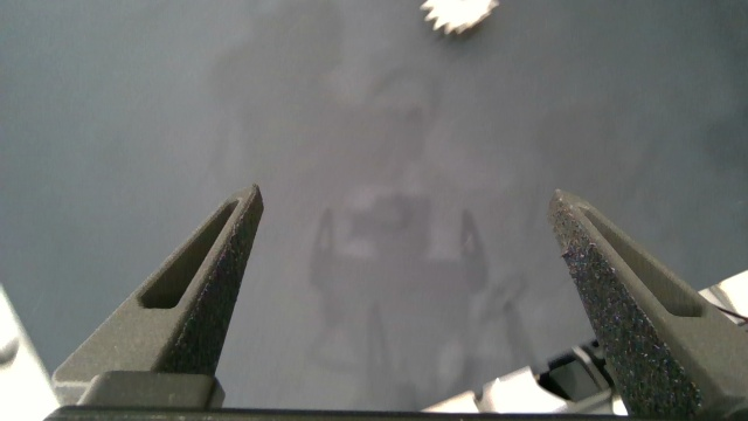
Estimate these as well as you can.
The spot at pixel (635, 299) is 20.5 centimeters above the tabletop.
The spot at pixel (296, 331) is 0.0 centimeters above the tabletop.
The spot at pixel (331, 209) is 0.0 centimeters above the tabletop.
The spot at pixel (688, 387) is 22.1 centimeters above the tabletop.
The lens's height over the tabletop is 28.5 centimeters.
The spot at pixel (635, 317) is 20.6 centimeters above the tabletop.
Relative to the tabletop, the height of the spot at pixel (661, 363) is 21.4 centimeters.
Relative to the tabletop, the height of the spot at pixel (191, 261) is 19.6 centimeters.
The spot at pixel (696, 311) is 20.6 centimeters above the tabletop.
